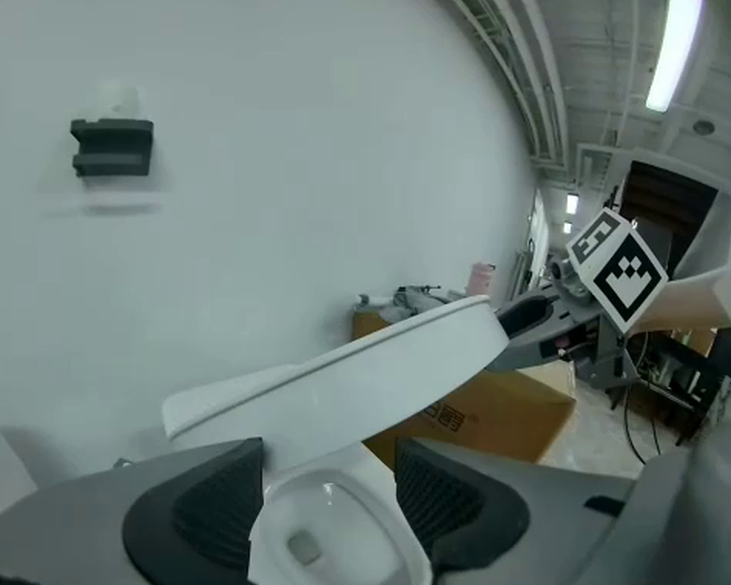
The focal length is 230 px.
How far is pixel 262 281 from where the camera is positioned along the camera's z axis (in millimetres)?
655

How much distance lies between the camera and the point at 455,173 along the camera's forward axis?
4.362ft

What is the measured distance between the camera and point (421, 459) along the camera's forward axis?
0.224ft

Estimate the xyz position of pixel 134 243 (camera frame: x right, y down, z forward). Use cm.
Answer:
(-51.7, -13.6, 38.3)

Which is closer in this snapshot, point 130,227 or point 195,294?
point 130,227

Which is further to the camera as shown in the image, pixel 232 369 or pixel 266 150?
pixel 232 369

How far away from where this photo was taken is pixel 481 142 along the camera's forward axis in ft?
5.04

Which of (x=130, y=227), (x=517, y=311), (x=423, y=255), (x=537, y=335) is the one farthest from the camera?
(x=423, y=255)

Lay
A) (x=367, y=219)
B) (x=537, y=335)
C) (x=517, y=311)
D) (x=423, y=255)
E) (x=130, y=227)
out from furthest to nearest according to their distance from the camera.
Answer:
(x=423, y=255)
(x=367, y=219)
(x=130, y=227)
(x=517, y=311)
(x=537, y=335)

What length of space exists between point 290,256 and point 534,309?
25.21 inches

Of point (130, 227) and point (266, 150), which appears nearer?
point (130, 227)

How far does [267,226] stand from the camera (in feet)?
2.05

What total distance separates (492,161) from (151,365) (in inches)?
95.85

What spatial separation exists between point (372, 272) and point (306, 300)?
339 millimetres

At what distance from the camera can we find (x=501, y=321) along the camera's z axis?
0.27 meters

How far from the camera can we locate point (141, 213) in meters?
0.38

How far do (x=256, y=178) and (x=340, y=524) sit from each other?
796 mm

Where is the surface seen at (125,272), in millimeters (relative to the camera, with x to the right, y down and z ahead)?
(-547, -70, 377)

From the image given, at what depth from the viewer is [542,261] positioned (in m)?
3.51

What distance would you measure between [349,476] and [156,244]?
0.67m

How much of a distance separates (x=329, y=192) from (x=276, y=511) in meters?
0.84

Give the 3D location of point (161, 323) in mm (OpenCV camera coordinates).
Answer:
(-519, 63, 457)

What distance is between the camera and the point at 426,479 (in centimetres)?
6.5
